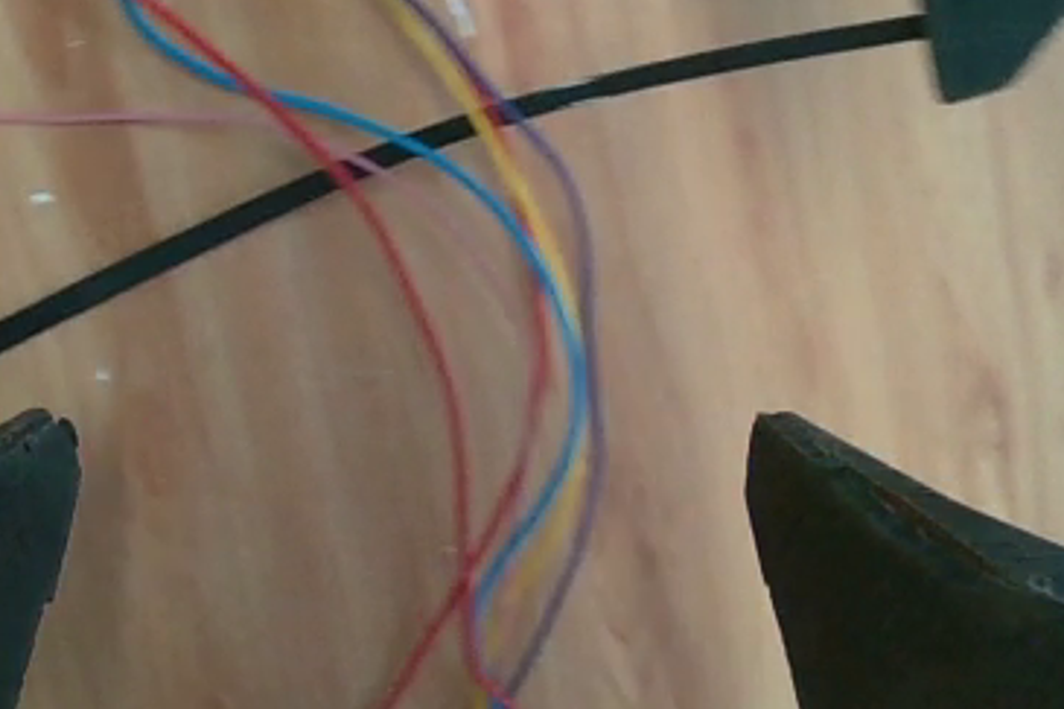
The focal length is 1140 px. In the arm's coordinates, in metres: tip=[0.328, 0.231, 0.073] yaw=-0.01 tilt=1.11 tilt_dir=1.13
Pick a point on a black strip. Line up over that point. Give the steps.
Black strip: at (211, 234)
Where the gripper would land: (172, 424)
Gap right in the image ≈ 0.007 m
Gap up in the image ≈ 0.032 m
Image right, in the arm's axes = (cos(yaw), sin(yaw)) = (cos(-0.01), sin(-0.01)) = (1.000, -0.010)
Image up, in the arm's axes = (-sin(yaw), cos(yaw)) = (0.010, 1.000)
Move = gap right × image right + gap up × image up = 0.007 × (1.000, -0.010) + 0.032 × (0.010, 1.000) = (0.007, 0.032) m
New position = tip + move = (0.328, 0.231) + (0.007, 0.032) = (0.335, 0.263) m
Distance to move = √(0.007² + 0.032²) = 0.033 m
Lined up before the move (within 0.02 m)? 0.033 ≥ 0.02, so no
